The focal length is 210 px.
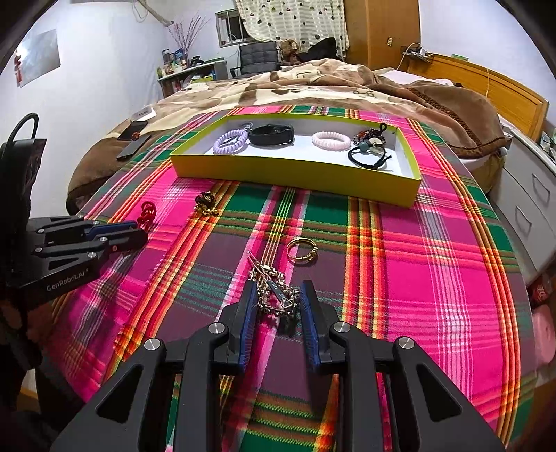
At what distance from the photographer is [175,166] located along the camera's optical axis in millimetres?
240

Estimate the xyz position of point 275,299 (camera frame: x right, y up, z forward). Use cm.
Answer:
(-0.1, -4.2, 13.2)

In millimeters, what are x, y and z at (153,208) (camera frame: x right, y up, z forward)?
(-127, 26, 194)

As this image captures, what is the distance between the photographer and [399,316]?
0.115m

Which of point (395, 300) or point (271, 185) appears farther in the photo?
point (271, 185)

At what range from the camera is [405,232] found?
6.34 inches

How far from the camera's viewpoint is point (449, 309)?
0.109 meters

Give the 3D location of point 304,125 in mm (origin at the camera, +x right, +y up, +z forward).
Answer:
(43, 165, 296)

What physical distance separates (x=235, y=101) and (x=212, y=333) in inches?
35.33

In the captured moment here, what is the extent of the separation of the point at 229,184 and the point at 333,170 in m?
0.113

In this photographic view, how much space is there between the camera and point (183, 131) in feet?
1.298

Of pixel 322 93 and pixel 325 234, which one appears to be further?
pixel 322 93

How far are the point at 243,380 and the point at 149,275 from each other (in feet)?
0.372

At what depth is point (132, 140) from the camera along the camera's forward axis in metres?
0.607

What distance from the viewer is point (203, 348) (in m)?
0.065

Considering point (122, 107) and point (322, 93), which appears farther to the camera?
point (122, 107)

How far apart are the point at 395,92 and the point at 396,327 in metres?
1.121

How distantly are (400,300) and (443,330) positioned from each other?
4.2 centimetres

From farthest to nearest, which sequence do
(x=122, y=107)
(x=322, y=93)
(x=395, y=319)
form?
(x=122, y=107) > (x=322, y=93) > (x=395, y=319)

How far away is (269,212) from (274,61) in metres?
2.602

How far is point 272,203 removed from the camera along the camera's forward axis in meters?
0.199

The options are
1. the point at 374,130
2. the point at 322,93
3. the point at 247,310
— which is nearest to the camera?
the point at 247,310

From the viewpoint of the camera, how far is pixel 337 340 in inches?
2.78
